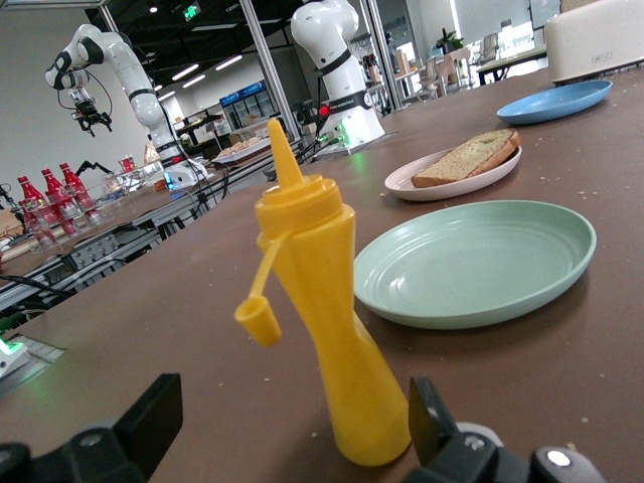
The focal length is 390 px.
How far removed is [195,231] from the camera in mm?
852

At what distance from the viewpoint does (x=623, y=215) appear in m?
0.343

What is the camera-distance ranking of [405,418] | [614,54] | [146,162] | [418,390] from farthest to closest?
[146,162], [614,54], [405,418], [418,390]

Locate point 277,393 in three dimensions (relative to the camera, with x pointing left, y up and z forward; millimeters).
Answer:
(35, -109, 282)

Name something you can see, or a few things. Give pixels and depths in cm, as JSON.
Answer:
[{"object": "upright yellow squeeze bottle", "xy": [322, 332], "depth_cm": 17.3}]

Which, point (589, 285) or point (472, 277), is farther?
point (472, 277)

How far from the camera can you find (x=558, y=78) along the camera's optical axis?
38.10 inches

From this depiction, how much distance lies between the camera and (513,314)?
249 mm

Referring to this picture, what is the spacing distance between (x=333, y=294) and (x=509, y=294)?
0.180 m

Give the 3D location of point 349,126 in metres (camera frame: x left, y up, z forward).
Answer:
(-0.070, 0.332, 1.104)

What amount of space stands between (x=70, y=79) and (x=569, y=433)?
89.04 inches

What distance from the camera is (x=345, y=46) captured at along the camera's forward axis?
104.4cm

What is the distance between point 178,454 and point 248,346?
11.0 cm

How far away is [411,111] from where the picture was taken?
1558mm

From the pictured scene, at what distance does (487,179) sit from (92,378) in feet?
1.666

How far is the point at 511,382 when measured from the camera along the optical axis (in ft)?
0.731

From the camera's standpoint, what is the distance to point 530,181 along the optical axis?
19.16 inches
